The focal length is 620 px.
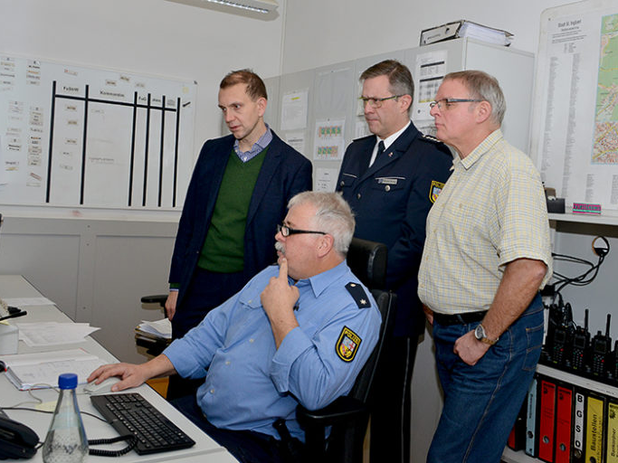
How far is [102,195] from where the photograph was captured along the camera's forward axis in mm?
3711

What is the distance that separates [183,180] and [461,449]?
8.56 ft

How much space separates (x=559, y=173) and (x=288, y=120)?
1.69 meters

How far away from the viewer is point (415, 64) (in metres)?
2.74

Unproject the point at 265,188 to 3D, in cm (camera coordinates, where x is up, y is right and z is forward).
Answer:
(18, -18, 254)

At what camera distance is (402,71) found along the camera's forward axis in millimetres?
2474

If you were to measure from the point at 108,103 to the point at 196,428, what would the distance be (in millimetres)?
2766

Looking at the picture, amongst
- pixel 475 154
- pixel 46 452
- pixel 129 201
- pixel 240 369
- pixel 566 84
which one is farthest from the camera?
pixel 129 201

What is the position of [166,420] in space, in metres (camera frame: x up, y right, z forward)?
(-0.43, -0.32, 1.39)

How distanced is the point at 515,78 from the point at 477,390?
1358mm

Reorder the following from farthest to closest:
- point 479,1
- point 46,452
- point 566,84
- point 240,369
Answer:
point 479,1
point 566,84
point 240,369
point 46,452

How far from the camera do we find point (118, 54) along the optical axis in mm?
3726

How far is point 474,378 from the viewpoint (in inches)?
77.0

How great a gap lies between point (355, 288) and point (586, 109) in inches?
52.1

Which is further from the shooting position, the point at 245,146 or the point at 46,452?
the point at 245,146

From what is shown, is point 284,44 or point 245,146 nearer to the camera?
point 245,146

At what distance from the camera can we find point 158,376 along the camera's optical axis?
1.77 m

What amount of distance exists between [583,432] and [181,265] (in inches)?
68.3

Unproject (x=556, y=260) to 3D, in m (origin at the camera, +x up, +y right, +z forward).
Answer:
(-0.12, 1.05, 2.61)

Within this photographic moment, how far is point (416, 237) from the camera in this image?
2.32 metres

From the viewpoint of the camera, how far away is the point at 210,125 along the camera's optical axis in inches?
160

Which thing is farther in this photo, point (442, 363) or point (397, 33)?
point (397, 33)

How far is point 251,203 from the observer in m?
2.53
